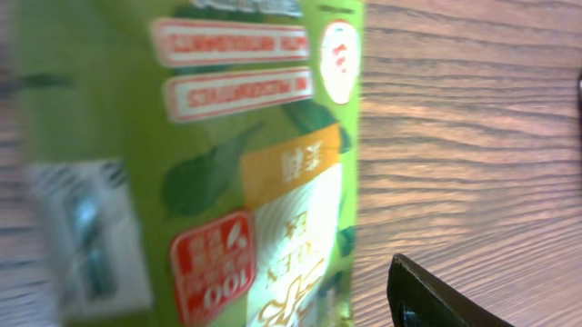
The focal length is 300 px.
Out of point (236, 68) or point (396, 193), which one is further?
point (396, 193)

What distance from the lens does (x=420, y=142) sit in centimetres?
12.8

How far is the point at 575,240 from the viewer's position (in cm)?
22.3

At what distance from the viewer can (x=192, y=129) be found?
73mm

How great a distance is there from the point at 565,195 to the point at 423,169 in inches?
5.69

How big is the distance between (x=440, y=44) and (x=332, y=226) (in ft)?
0.28

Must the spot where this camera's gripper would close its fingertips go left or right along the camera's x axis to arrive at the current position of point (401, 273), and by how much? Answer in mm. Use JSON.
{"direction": "right", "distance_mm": 33}

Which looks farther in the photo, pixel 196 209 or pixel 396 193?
pixel 396 193

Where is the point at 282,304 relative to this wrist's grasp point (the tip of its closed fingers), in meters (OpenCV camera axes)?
(-0.002, 0.010, -0.002)

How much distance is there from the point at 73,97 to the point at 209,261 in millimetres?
49

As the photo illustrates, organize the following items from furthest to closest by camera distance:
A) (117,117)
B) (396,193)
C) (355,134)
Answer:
1. (396,193)
2. (355,134)
3. (117,117)

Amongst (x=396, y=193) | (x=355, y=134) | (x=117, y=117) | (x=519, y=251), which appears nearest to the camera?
(x=117, y=117)

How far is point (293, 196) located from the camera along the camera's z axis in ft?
0.29

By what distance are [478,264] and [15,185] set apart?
0.21 meters

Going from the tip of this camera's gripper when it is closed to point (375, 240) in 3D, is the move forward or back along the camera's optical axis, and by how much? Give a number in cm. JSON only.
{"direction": "forward", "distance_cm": 3.7}

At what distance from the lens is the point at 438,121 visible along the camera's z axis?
13.0 centimetres

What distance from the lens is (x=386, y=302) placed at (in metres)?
0.15

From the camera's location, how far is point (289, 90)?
8.5cm

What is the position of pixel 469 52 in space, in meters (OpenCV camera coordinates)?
(0.079, -0.048, 0.128)

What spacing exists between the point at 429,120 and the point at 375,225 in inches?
2.03

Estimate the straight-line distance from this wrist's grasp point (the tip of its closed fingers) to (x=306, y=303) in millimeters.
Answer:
17

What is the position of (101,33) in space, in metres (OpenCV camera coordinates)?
(-0.041, -0.028, 0.064)

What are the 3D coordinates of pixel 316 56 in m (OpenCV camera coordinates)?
(0.009, -0.032, 0.088)

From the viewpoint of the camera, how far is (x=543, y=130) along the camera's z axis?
168mm

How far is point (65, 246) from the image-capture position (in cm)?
7.0

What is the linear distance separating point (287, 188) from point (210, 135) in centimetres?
2.7

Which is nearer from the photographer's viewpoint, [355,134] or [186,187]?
[186,187]
